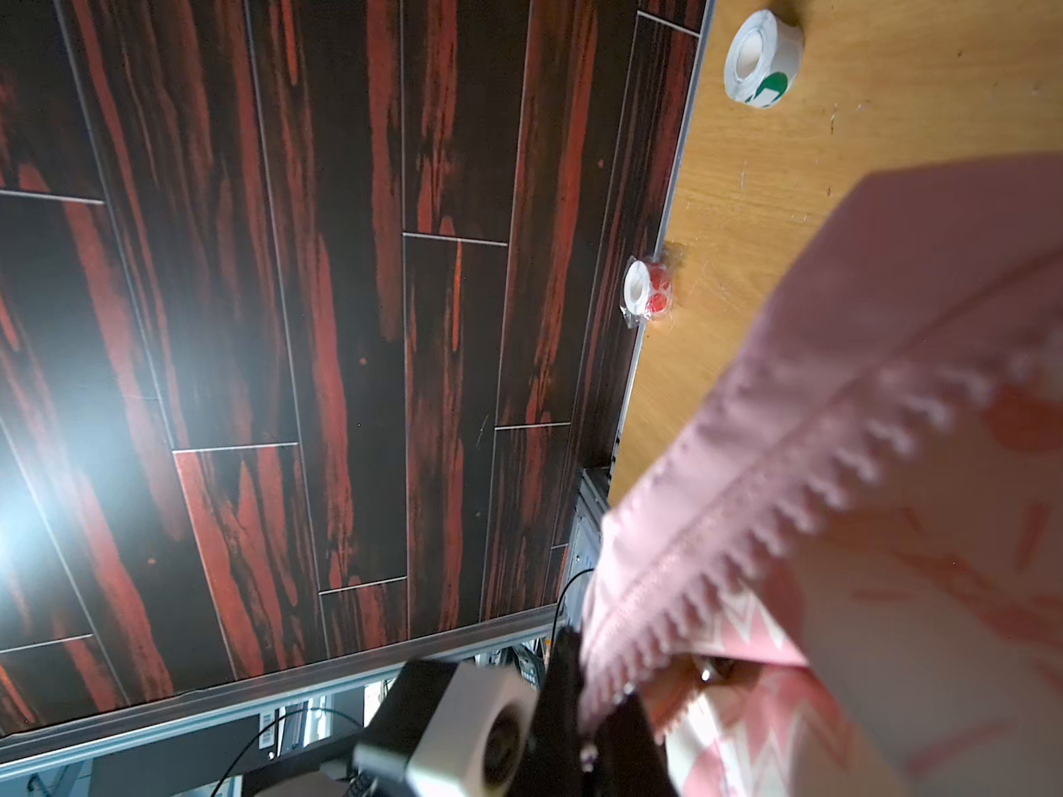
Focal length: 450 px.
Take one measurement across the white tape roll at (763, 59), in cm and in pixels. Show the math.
True size ≈ 5.6 cm
Edges: (731, 47), (796, 74)
Size in the image = √((796 − 731)² + (74 − 47)²) = 70 px
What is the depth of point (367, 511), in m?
0.58
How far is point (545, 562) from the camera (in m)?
0.76
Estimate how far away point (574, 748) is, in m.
0.06
